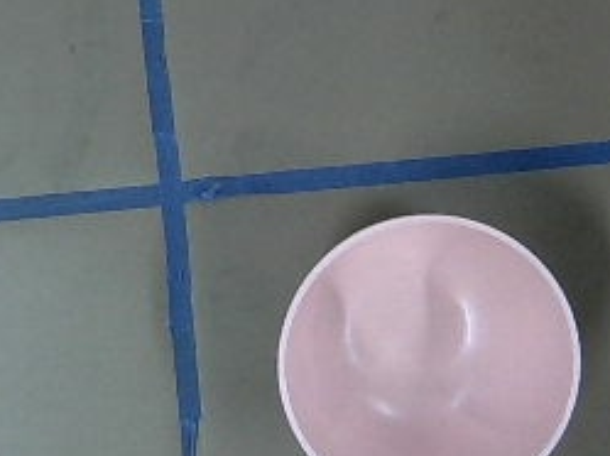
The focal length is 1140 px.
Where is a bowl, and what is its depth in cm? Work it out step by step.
Pixel: (429, 342)
Edges: (278, 365), (579, 365)
Span in the image = 579 - 278 = 301 px
True span: about 12.0 cm
Distance = focal length * true span / span in the image = 1140 * 12.0 / 301 = 45.4 cm
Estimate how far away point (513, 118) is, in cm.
49.5
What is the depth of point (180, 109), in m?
0.495
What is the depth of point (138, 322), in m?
0.500
